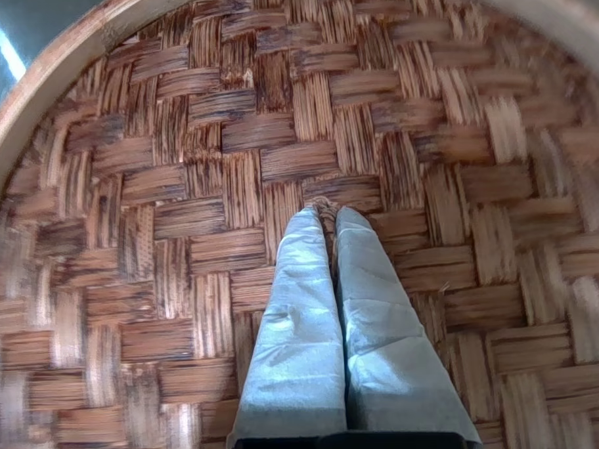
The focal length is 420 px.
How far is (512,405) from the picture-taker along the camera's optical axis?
0.404 feet

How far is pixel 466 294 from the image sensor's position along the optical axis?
0.13 m

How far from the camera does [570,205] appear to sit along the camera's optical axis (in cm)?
13.6

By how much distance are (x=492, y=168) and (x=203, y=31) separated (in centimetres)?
11.7

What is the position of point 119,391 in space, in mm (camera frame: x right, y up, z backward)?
(-58, -54, -134)

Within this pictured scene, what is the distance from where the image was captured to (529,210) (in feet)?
0.44

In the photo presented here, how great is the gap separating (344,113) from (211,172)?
4.9cm

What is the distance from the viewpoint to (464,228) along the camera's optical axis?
133mm

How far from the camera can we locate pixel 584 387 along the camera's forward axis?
12.5 cm

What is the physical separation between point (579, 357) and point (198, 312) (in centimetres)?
11.7

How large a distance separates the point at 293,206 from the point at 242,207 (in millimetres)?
17

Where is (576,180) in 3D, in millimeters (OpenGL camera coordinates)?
(90, 14, -139)

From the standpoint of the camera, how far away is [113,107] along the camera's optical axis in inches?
6.17

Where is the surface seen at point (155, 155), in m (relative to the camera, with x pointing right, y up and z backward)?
(-0.051, 0.024, -0.148)

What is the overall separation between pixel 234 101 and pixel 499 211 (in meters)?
0.10

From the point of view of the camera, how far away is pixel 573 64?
0.506ft

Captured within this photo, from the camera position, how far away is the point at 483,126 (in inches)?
5.61

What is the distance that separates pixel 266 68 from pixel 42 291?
11.1 cm
